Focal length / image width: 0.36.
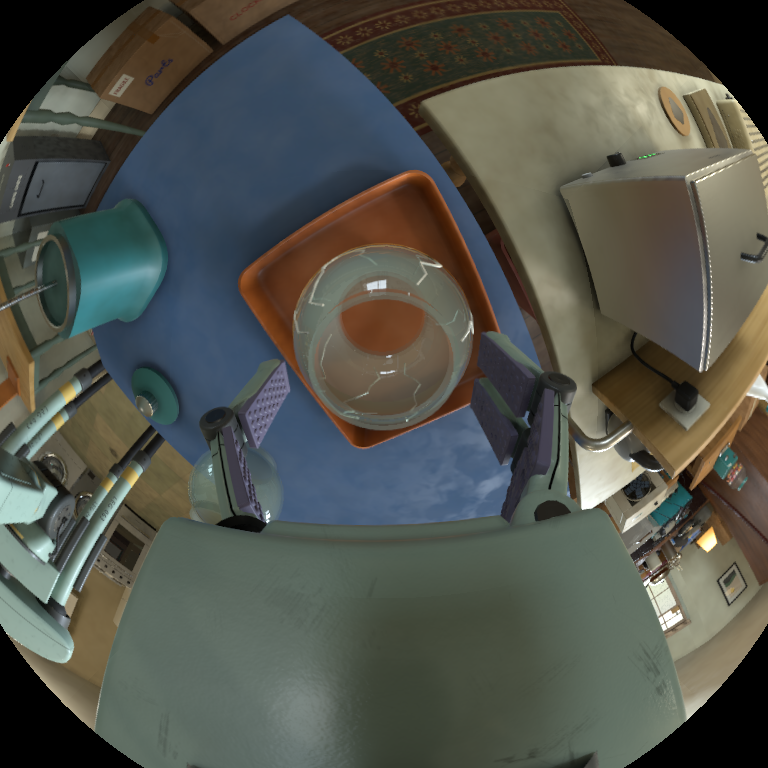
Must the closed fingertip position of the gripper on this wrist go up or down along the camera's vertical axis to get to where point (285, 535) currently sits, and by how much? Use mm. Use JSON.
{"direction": "down", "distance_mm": 27}

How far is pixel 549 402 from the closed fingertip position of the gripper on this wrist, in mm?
78

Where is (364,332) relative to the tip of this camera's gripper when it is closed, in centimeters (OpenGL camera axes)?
(-1.7, 4.6, -11.6)

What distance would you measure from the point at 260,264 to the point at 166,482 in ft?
8.102

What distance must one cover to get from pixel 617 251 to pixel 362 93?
0.283 meters

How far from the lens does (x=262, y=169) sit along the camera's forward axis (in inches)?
6.70

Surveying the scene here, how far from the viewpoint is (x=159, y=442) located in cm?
59.9

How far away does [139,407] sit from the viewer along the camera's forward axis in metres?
0.246

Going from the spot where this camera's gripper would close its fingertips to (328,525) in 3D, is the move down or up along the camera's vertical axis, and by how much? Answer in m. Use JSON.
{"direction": "down", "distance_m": 0.026}

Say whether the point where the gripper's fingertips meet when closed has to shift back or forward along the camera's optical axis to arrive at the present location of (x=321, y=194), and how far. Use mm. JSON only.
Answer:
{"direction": "forward", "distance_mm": 57}

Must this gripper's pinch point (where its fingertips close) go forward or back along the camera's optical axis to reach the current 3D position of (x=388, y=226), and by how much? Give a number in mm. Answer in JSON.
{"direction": "forward", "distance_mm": 70}

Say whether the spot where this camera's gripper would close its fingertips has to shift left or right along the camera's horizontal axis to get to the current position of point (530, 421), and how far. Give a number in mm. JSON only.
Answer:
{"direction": "right", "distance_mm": 56}

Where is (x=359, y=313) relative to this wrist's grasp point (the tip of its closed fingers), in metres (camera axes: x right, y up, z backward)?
(-0.021, 0.061, -0.107)

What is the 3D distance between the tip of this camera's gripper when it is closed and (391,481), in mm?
258

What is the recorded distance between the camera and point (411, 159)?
173mm

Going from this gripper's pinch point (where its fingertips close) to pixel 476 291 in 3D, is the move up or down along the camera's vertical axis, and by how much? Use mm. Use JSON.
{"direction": "up", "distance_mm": 76}

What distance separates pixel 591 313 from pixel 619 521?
1696mm

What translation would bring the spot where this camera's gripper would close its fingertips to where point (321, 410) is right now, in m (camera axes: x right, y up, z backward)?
(-0.067, -0.030, -0.162)

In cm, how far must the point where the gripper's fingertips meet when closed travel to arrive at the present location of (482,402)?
5.1

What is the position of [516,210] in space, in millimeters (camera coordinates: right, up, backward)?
(145, 189, -231)
